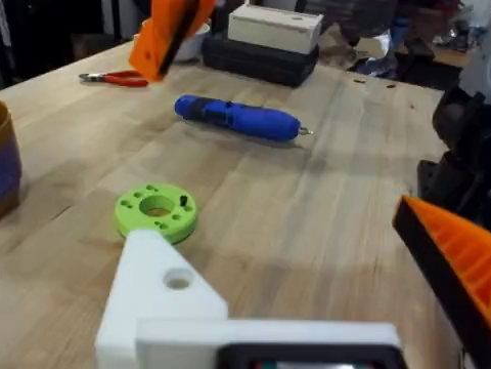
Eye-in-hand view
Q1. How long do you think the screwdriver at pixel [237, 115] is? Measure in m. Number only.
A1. 0.209

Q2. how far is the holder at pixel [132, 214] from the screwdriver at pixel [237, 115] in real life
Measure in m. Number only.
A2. 0.263

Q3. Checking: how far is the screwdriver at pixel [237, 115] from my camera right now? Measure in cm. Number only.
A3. 58.0

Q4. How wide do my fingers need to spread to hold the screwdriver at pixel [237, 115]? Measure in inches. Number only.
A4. 1.8

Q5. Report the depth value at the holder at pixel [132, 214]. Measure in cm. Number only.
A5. 39.2

